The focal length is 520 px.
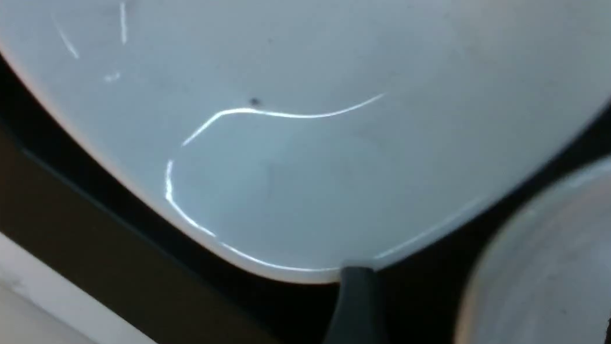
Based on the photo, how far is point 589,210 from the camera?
0.443 feet

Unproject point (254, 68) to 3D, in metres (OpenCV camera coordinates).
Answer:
(-0.013, -0.026, 0.133)

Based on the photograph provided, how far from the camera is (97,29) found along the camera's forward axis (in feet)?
0.41

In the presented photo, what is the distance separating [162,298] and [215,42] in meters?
0.07

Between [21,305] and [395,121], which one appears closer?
[395,121]

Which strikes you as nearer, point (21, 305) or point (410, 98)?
point (410, 98)

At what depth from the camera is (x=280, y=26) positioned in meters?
0.13

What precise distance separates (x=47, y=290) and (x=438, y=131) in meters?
0.13

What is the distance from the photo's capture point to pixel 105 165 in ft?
0.41

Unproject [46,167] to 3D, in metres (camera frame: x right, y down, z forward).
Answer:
(-0.064, -0.001, 0.129)

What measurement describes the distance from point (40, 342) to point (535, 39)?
0.554 feet

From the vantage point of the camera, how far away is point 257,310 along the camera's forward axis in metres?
0.14

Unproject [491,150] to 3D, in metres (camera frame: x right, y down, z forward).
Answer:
(0.043, -0.005, 0.121)

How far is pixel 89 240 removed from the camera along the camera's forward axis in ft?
0.45

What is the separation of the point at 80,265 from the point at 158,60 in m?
0.06

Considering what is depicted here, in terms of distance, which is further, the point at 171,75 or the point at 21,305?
the point at 21,305

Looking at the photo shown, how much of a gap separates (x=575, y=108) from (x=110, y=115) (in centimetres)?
10.6

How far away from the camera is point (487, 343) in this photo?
5.83 inches

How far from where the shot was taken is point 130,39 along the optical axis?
0.13 metres

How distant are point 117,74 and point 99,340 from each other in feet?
0.32

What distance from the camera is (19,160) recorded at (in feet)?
0.43
